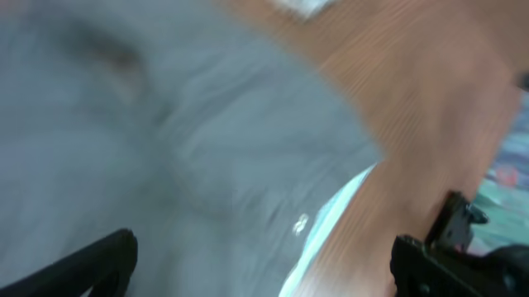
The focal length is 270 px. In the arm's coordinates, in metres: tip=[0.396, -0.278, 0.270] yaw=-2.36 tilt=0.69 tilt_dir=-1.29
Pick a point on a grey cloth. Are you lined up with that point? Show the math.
Grey cloth: at (180, 139)
Going straight down, the gripper lands at: (185, 201)
Gap right in the image ≈ -0.011 m
Gap up in the image ≈ 0.083 m
Image right, in the arm's axes = (cos(yaw), sin(yaw)) = (cos(-2.36), sin(-2.36)) = (-0.710, -0.704)
Image up, in the arm's axes = (-sin(yaw), cos(yaw)) = (0.704, -0.710)
Move = gap right × image right + gap up × image up = -0.011 × (-0.710, -0.704) + 0.083 × (0.704, -0.710) = (0.066, -0.051) m
Goal = tip + move = (0.396, -0.278) + (0.066, -0.051) = (0.462, -0.329) m
Length of the move = √(0.066² + (-0.051)²) = 0.083 m
Lined up (within 0.02 m)? 0.083 ≥ 0.02, so no
